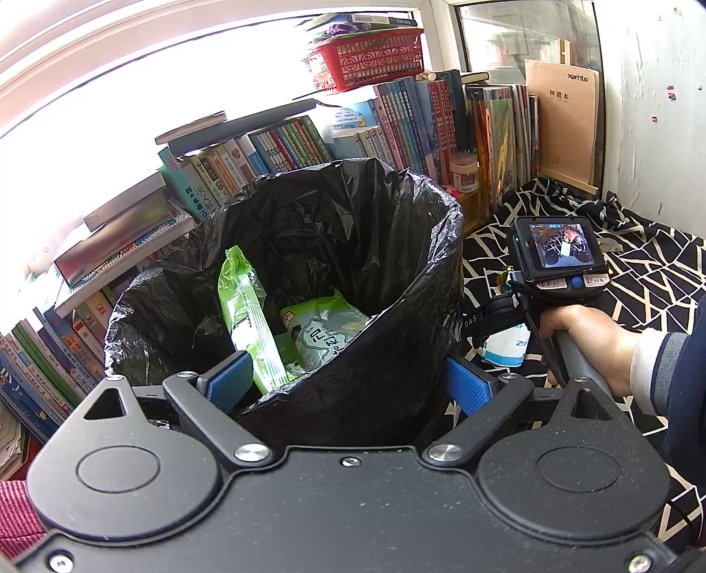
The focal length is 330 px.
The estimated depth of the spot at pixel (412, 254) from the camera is 30.7 cm.
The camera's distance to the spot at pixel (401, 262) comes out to 32.3 cm.
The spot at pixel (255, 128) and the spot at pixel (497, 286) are 42.2 cm apart.
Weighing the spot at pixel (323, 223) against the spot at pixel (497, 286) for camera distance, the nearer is the spot at pixel (323, 223).
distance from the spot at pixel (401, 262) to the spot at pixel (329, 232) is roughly 8.3 cm
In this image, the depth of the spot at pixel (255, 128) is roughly 38.8 cm.
